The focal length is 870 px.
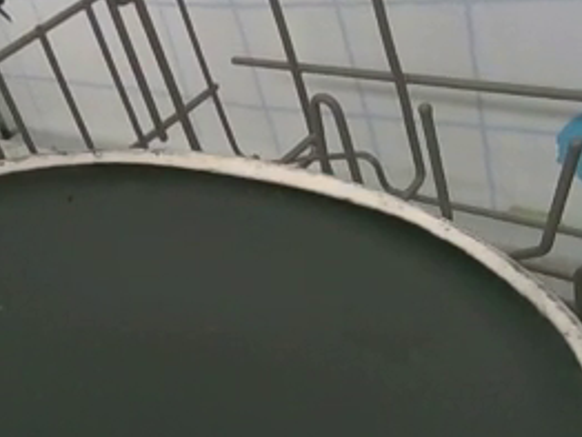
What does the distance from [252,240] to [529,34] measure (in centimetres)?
35.2

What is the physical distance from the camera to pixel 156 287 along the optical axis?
3.56 inches

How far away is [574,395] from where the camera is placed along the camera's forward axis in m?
0.080

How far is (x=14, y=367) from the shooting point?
7.6cm

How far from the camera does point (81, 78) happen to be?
66.7cm

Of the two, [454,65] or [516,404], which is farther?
[454,65]

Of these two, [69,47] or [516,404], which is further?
[69,47]

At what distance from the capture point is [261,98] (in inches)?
22.01

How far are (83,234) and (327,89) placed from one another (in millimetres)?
430

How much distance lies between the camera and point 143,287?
0.296 ft

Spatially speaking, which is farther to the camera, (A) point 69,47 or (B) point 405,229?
(A) point 69,47

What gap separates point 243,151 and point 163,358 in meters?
0.526

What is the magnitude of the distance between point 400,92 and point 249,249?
0.378 metres

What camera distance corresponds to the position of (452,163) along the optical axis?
0.495 meters

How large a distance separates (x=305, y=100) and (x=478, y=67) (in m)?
0.103

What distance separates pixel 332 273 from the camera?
0.095m

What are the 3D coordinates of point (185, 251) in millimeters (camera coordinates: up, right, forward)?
(-4, -12, 97)

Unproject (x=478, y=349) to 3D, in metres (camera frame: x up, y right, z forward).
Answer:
(-0.012, 0.017, 0.086)

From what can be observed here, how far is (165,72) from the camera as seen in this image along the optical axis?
1.459ft

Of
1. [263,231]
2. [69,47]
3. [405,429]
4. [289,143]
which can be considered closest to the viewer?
[405,429]

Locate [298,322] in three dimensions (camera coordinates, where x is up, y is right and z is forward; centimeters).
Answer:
(-1.0, 0.0, 8.8)

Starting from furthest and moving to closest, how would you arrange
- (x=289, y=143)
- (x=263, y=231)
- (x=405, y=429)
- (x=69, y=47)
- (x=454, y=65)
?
(x=69, y=47) > (x=289, y=143) > (x=454, y=65) > (x=263, y=231) > (x=405, y=429)
